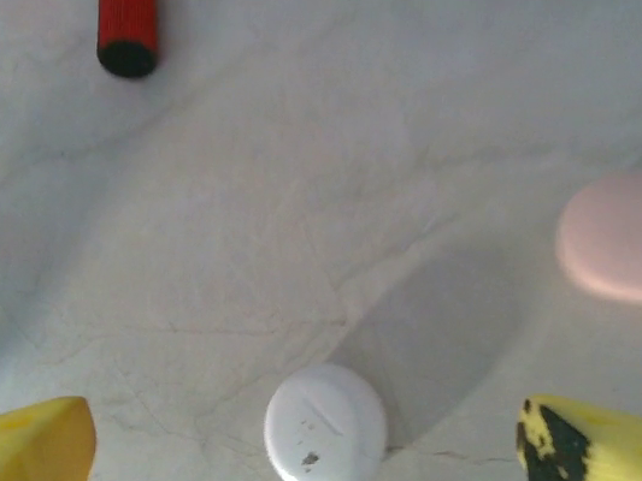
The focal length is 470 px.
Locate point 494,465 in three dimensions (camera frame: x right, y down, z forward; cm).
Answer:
(6.1, 7.9, 16.8)

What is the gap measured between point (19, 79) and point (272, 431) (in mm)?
427

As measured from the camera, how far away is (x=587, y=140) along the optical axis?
192mm

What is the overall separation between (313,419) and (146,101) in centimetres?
25.4

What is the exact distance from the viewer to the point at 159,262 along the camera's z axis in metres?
0.27

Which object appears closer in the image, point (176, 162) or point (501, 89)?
point (501, 89)

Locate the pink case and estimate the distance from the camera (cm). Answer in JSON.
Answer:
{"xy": [628, 239], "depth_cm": 15.2}

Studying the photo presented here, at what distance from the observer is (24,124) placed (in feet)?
1.30

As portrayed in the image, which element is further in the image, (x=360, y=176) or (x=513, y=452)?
(x=360, y=176)

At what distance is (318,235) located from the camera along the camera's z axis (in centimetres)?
23.1

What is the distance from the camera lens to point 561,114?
0.20 m

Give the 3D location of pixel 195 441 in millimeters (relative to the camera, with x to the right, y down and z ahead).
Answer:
(-60, 96, 221)

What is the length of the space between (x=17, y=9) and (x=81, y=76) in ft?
0.67

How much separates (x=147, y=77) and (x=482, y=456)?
318mm

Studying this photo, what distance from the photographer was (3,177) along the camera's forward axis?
1.260 feet

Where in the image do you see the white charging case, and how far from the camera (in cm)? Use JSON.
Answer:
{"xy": [327, 431], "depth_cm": 18.2}

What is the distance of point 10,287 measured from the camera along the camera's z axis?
32.7cm

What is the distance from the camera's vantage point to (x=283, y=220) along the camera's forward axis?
243 mm

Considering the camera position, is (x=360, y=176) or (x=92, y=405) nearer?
(x=360, y=176)
